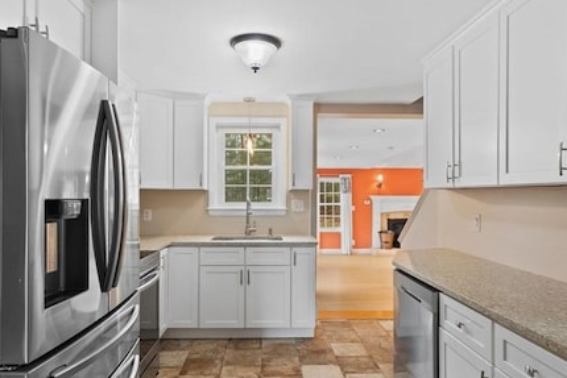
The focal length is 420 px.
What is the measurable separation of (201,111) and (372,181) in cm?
806

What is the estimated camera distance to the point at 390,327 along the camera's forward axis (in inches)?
170

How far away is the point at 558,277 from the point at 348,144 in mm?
5664

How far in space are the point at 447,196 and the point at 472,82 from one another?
4.06 ft

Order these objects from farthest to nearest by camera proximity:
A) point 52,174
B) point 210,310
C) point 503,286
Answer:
point 210,310
point 503,286
point 52,174

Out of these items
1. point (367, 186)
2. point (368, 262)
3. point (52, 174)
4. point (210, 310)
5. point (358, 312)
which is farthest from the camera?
point (367, 186)

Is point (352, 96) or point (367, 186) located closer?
point (352, 96)

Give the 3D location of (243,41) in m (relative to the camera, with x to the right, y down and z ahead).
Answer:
(-0.26, -0.94, 2.73)

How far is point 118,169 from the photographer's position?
1.62m

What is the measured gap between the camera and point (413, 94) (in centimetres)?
430

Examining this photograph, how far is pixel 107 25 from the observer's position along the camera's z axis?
223 centimetres

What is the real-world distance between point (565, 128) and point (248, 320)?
9.96ft

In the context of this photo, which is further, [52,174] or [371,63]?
[371,63]

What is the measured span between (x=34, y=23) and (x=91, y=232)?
2.85 ft

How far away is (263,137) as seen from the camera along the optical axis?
191 inches

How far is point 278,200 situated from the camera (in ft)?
15.7

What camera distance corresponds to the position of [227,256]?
396cm

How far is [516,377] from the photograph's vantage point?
1497 mm

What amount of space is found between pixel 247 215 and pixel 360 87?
70.2 inches

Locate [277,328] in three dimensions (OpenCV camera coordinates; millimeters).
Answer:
(-58, 1323, 3967)

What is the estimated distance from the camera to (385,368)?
3305 millimetres

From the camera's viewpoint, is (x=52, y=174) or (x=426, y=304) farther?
(x=426, y=304)

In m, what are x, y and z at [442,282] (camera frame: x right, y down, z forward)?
(0.79, 0.47, 2.10)
